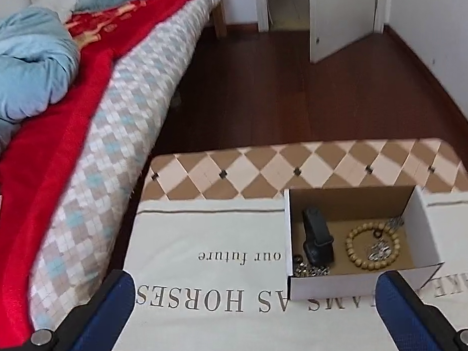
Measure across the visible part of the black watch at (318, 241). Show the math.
True size ≈ 7.5 cm
Edges: (317, 208), (319, 267)
Size in the image = √((319 − 317)² + (267 − 208)²) = 59 px
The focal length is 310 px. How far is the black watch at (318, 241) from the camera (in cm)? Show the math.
Depth = focal length × true size / size in the image = 310 × 7.5 / 59 = 39.4 cm
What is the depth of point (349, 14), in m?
1.665
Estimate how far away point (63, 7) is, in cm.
148.1
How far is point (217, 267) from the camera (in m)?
0.395
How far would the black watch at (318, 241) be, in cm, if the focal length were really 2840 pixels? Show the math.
Depth = focal length × true size / size in the image = 2840 × 7.5 / 59 = 361.0 cm
